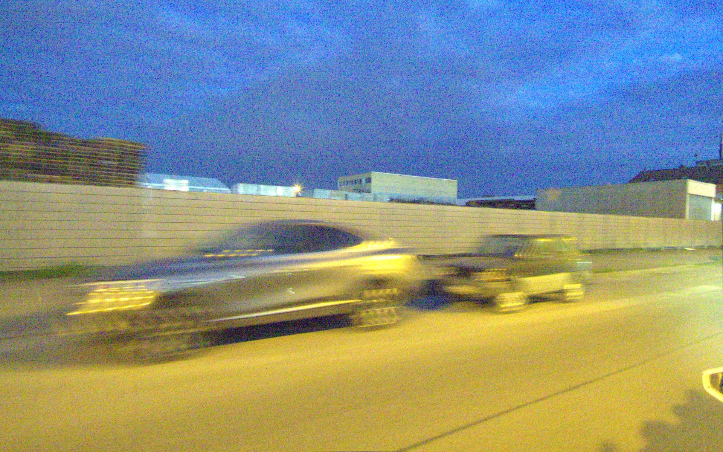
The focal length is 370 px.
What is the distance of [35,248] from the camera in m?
8.29

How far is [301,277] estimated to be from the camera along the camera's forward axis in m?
4.82

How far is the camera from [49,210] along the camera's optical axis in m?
8.37

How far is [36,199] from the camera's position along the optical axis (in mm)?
8281

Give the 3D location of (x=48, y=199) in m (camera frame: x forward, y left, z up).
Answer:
(8.36, 7.11, 0.63)

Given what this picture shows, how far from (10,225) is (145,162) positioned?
8.28 metres

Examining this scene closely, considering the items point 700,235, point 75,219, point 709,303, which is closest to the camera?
point 709,303

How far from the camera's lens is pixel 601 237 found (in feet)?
68.6

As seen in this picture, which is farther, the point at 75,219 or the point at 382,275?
the point at 75,219

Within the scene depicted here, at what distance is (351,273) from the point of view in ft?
17.0

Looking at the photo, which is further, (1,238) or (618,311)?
(1,238)

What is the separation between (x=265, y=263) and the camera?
452 cm

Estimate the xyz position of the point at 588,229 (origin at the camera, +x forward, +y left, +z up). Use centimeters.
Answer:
(2020, -1222, -4)

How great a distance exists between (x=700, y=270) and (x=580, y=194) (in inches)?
1182

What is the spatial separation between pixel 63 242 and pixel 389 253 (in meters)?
7.86

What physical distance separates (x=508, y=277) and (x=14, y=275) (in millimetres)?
9801

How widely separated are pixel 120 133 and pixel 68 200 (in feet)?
26.0

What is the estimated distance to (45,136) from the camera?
597 inches

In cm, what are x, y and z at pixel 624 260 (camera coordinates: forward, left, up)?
(1679, -1177, -137)

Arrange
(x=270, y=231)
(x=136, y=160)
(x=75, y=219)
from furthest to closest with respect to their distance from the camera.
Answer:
(x=136, y=160), (x=75, y=219), (x=270, y=231)

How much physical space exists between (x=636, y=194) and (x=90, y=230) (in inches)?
1749

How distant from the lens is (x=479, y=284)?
663 centimetres

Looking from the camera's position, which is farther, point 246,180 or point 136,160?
point 246,180
